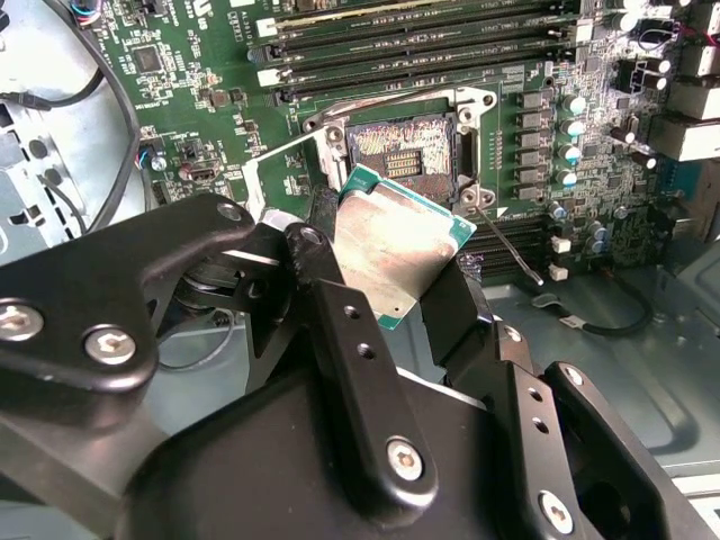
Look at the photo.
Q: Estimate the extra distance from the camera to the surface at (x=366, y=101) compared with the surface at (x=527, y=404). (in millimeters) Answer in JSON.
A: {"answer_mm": 140}
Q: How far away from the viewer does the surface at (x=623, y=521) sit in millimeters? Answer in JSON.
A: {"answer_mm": 85}
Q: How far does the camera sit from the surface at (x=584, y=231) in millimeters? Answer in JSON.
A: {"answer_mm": 276}
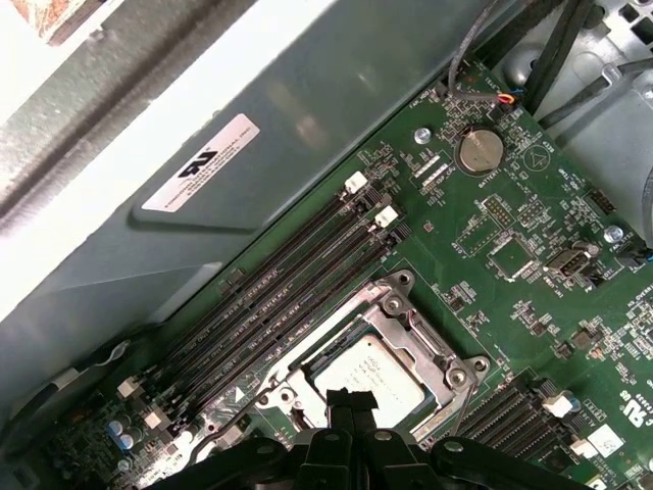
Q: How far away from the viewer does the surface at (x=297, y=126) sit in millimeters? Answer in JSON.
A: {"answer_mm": 118}
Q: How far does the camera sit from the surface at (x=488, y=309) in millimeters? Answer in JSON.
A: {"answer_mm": 195}
